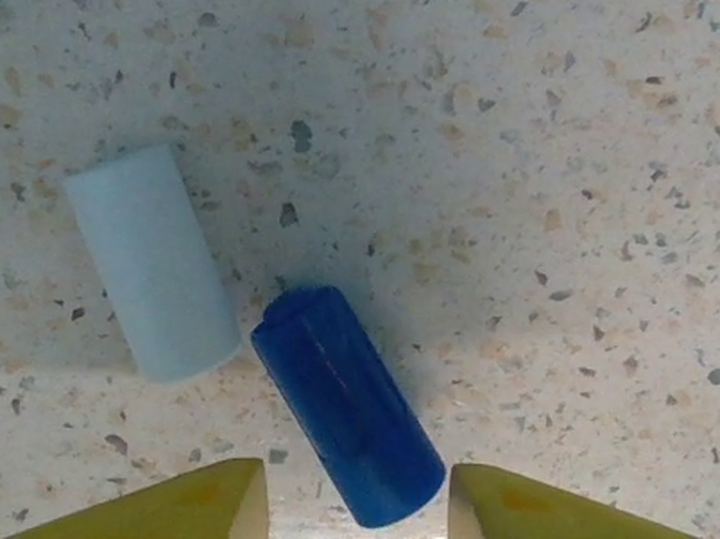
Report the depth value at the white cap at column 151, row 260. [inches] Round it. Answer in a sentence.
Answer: From the lens, the white cap at column 151, row 260 is about 4 in away.
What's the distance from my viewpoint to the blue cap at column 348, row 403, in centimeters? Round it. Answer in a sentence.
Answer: The range from the camera to the blue cap at column 348, row 403 is 10 cm.
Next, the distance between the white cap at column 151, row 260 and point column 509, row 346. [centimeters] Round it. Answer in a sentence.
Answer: distance from the white cap at column 151, row 260 to point column 509, row 346 is roughly 6 cm
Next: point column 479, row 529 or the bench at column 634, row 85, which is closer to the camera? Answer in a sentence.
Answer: From the camera's viewpoint, the closer of point column 479, row 529 and the bench at column 634, row 85 is point column 479, row 529.
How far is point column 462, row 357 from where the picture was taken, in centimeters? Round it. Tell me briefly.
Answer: Point column 462, row 357 is at a depth of 11 cm.
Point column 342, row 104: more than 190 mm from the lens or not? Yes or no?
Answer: No.
